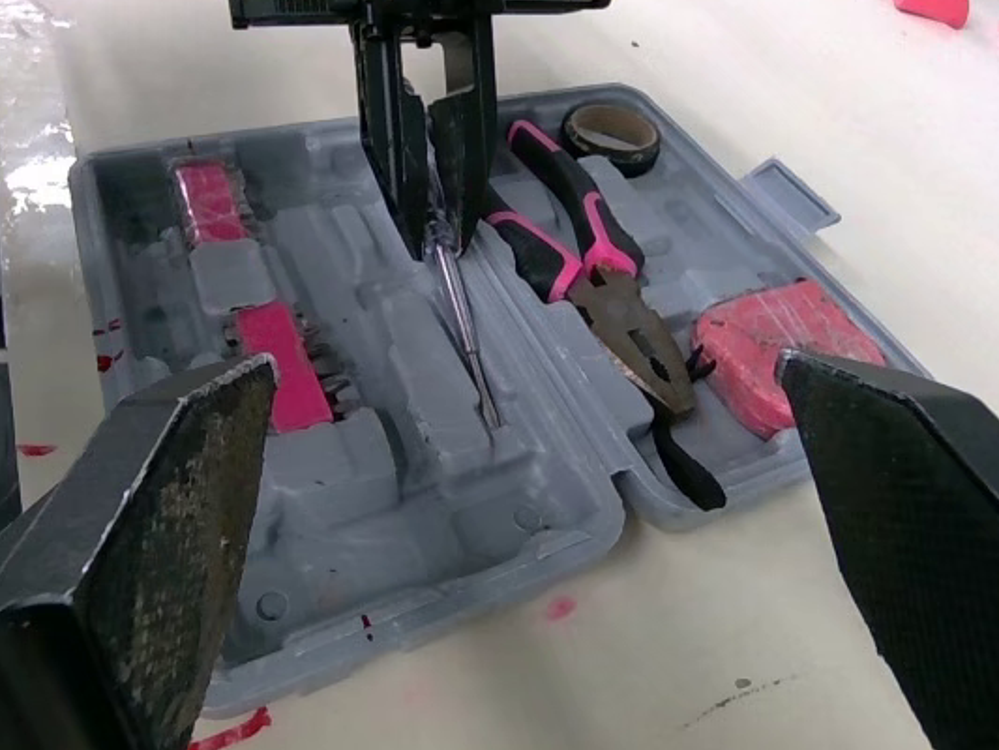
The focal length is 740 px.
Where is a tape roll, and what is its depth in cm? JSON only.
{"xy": [615, 130], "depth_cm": 32.7}
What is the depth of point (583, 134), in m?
0.318
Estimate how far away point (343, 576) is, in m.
0.185
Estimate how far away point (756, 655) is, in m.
0.191
